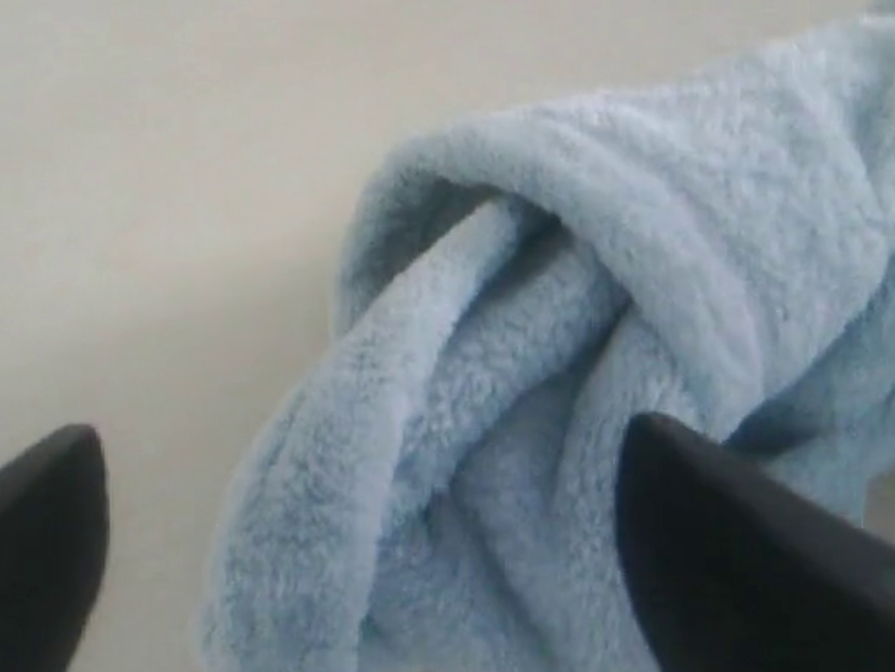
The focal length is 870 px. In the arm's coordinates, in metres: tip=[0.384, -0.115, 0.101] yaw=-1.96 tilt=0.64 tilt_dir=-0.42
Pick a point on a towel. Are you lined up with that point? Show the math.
Towel: at (702, 250)
Where the gripper would land, going straight down: (367, 527)
Error right in the image ≈ 0.064 m
Error up in the image ≈ 0.051 m
Image right, in the arm's axes = (cos(yaw), sin(yaw)) = (cos(-1.96), sin(-1.96)) = (-0.379, -0.925)
Image up, in the arm's axes = (-sin(yaw), cos(yaw)) = (0.925, -0.379)
Move = error right × image right + error up × image up = 0.064 × (-0.379, -0.925) + 0.051 × (0.925, -0.379) = (0.023, -0.079) m
New position = tip + move = (0.384, -0.115) + (0.023, -0.079) = (0.407, -0.194) m
Length of the move = √(0.023² + (-0.079)²) = 0.082 m
Lined up (within 0.02 m)? 0.082 ≥ 0.02, so no
